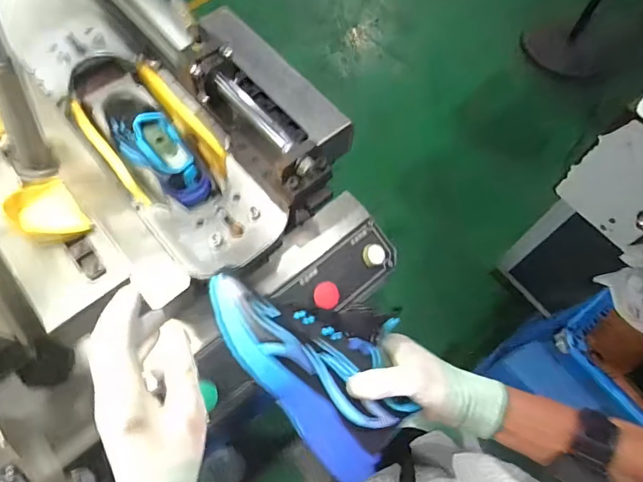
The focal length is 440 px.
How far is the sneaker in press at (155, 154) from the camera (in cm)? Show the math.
Opposite edges: (107, 98), (209, 199)
Real size ≈ 23.5 cm
Apparent size = √((209 − 107)² + (199 − 98)²) = 144 px
Depth = focal length × real size ÷ apparent size = 440 × 23.5 ÷ 144 = 71.8 cm
